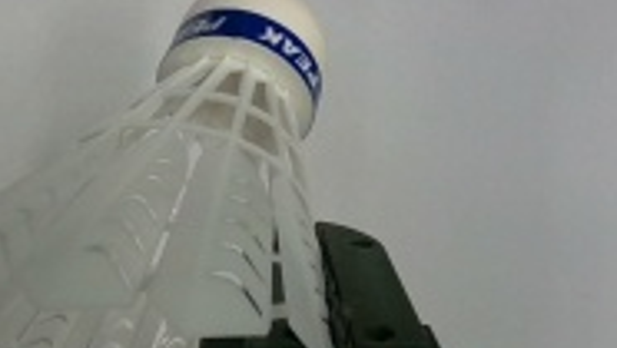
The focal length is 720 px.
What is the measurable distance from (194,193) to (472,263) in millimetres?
134

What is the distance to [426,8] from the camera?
0.22 meters

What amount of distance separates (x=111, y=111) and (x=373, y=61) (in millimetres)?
76

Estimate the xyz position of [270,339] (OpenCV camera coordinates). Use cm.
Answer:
(-0.5, 2.1, 8.8)

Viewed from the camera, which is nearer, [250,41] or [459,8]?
[250,41]

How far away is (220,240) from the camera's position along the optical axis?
0.306ft

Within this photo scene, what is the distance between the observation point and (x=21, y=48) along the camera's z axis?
18.7 centimetres

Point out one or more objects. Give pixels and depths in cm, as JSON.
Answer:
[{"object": "shuttlecock", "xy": [167, 213], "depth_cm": 9.4}]

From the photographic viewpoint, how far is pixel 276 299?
9.4 cm

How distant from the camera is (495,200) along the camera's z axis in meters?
0.22

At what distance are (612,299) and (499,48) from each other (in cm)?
8.3

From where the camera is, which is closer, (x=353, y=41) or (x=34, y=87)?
(x=34, y=87)

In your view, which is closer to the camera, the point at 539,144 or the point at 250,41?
the point at 250,41

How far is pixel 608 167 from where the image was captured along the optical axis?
231 mm

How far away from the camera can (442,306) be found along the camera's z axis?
206 millimetres

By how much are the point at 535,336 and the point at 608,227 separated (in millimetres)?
42

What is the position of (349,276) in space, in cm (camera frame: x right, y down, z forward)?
(0.6, 1.4, 9.9)

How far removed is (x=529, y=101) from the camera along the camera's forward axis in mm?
227
